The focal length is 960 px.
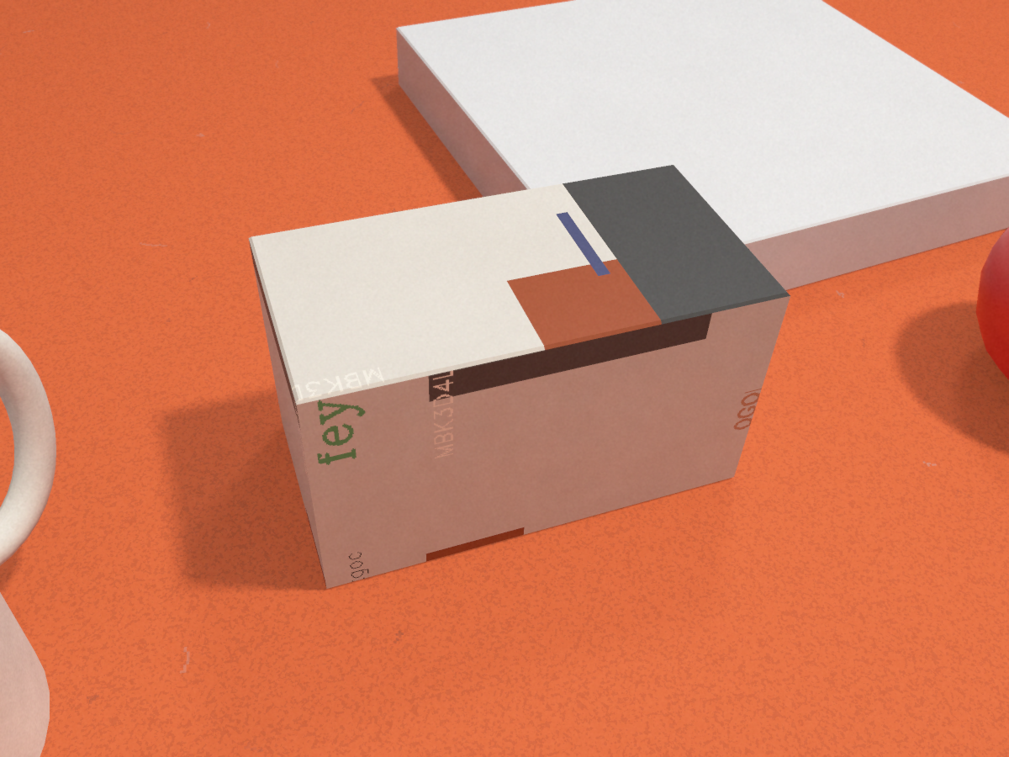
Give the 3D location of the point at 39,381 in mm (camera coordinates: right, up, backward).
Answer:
(-116, -1, -239)

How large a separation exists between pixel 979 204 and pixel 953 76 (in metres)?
0.162

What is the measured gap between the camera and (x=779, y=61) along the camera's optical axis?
1.496 feet

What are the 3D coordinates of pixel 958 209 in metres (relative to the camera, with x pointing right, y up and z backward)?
(0.186, 0.069, -0.391)

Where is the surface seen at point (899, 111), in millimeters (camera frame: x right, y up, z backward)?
(175, 119, -425)

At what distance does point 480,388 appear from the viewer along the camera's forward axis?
23.8 centimetres

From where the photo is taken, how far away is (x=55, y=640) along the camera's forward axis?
0.848 ft

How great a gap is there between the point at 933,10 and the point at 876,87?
0.192 meters

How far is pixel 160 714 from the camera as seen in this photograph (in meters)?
0.245

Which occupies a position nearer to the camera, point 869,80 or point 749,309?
point 749,309

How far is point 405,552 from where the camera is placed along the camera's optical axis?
274mm

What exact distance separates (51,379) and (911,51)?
0.477 m

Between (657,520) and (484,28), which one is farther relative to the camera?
(484,28)

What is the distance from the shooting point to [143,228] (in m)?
0.394

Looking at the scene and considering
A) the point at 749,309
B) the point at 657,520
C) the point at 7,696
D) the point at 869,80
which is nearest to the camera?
the point at 7,696

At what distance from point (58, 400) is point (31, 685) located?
0.384ft

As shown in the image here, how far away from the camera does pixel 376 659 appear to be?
0.258m

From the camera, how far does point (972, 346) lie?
1.180 ft

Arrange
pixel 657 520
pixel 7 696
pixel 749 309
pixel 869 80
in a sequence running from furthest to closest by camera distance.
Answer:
1. pixel 869 80
2. pixel 657 520
3. pixel 749 309
4. pixel 7 696

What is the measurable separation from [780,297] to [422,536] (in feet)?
0.389

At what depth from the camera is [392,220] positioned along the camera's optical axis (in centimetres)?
27.3

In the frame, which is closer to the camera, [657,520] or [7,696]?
[7,696]

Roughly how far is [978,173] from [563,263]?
0.224 meters
